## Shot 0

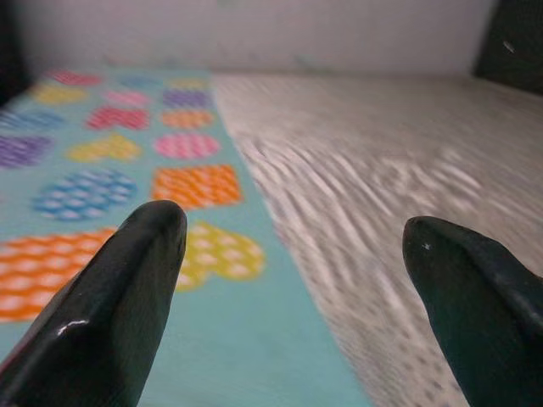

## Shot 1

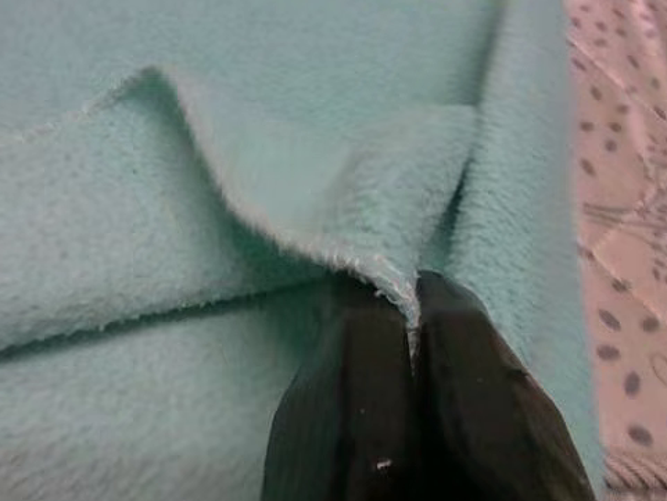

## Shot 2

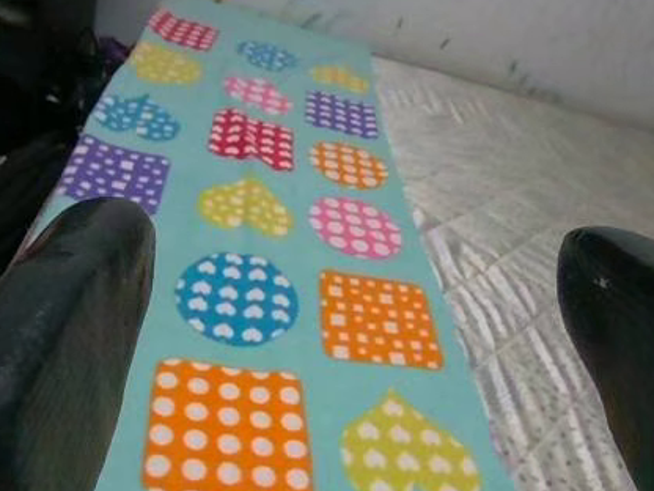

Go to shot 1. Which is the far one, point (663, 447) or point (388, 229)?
Point (663, 447).
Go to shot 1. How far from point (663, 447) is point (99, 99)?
My estimate is 19.0 cm.
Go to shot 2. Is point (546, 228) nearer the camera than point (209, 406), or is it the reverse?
Point (209, 406) is nearer the lens.
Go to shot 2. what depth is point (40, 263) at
Approximately 7.5 cm.
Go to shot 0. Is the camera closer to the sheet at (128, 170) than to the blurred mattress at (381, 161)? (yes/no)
yes
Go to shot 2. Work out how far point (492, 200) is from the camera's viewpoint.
About 103.7 cm from the camera.
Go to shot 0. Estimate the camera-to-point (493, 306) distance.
That's 6.5 cm.
